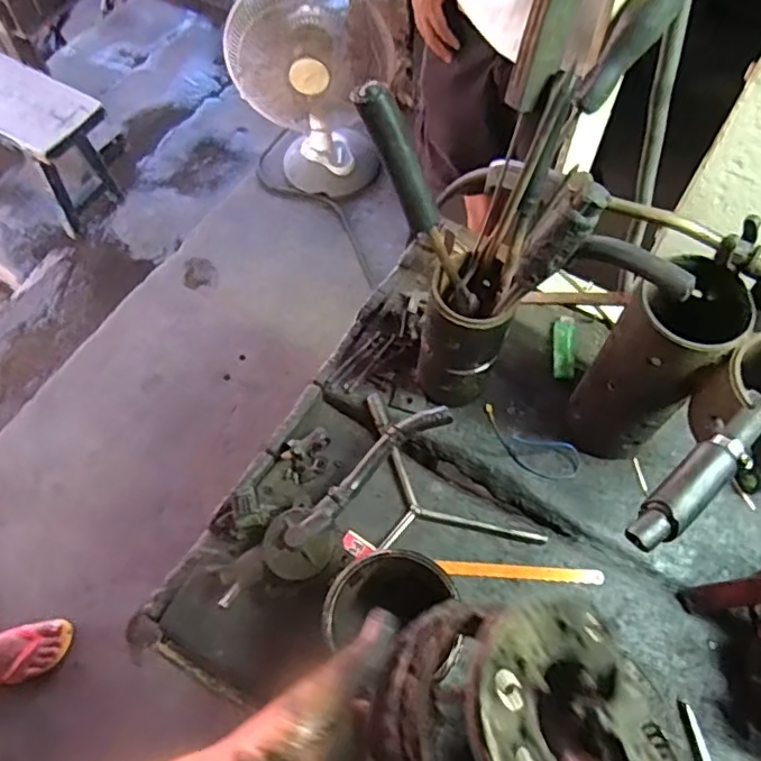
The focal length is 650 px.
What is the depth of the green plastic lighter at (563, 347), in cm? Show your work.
Endpoints: (564, 315), (562, 380)
Real size ~ 7.3 cm
Apparent size = sqrt((564 - 562)**2 + (380 - 315)**2) = 65 px
Distance = focal length * real size / apparent size = 650 * 7.3 / 65 = 73.0 cm
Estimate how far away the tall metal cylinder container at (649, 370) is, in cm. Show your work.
Endpoints: (729, 269), (572, 443)
Real size ~ 21.1 cm
Apparent size = sqrt((729 - 572)**2 + (443 - 269)**2) = 234 px
Distance = focal length * real size / apparent size = 650 * 21.1 / 234 = 58.6 cm
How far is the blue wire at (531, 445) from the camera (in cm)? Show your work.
Endpoints: (484, 413), (580, 463)
Real size ~ 11.3 cm
Apparent size = sqrt((580 - 484)**2 + (463 - 413)**2) = 108 px
Distance = focal length * real size / apparent size = 650 * 11.3 / 108 = 68.0 cm
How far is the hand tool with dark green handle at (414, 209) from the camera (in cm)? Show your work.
Endpoints: (367, 82), (470, 314)
Real size ~ 20.9 cm
Apparent size = sqrt((470 - 367)**2 + (314 - 82)**2) = 254 px
Distance = focal length * real size / apparent size = 650 * 20.9 / 254 = 53.5 cm
